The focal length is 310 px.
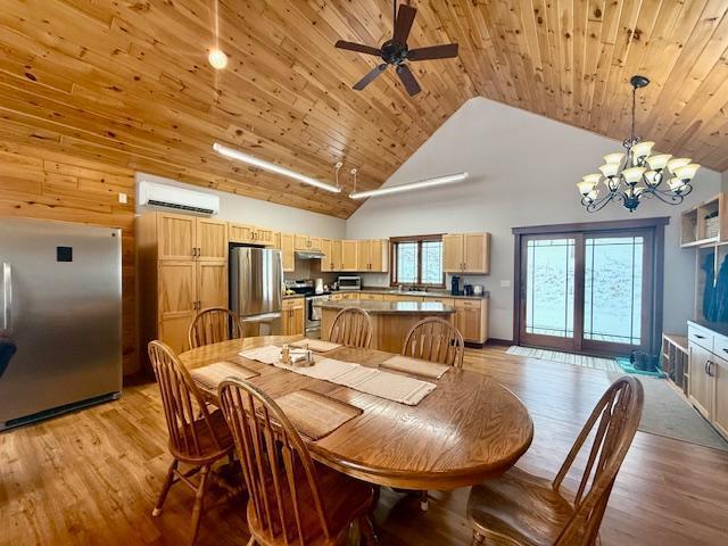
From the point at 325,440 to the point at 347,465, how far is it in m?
0.14

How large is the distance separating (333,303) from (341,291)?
2704 mm

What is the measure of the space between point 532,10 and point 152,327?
199 inches

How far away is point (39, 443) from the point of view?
2445mm

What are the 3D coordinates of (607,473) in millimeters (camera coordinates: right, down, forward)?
(669, 550, 842)

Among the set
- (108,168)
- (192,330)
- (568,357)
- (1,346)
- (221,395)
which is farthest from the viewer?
(568,357)

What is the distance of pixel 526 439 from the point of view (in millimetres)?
1154

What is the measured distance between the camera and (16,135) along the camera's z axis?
308 centimetres

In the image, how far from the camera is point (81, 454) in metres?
2.30

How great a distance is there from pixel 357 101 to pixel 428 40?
46.0 inches

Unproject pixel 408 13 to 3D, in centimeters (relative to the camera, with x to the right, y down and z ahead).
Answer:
(27, -158, 186)

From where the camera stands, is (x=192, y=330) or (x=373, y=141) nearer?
(x=192, y=330)

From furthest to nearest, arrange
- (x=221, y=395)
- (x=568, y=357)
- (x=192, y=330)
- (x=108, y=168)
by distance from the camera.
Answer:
(x=568, y=357)
(x=108, y=168)
(x=192, y=330)
(x=221, y=395)

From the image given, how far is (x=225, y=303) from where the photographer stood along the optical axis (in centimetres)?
445

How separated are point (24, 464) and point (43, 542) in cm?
96

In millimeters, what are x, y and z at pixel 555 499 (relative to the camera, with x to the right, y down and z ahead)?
(805, 953, 1290)

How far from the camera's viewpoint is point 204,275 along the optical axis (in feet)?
13.8

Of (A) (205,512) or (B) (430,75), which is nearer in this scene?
(A) (205,512)

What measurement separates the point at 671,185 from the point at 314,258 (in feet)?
18.5

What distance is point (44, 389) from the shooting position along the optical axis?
277cm

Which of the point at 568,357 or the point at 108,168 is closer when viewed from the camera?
the point at 108,168

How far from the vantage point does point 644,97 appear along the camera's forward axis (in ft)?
9.43

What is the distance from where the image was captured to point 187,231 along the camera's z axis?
159 inches
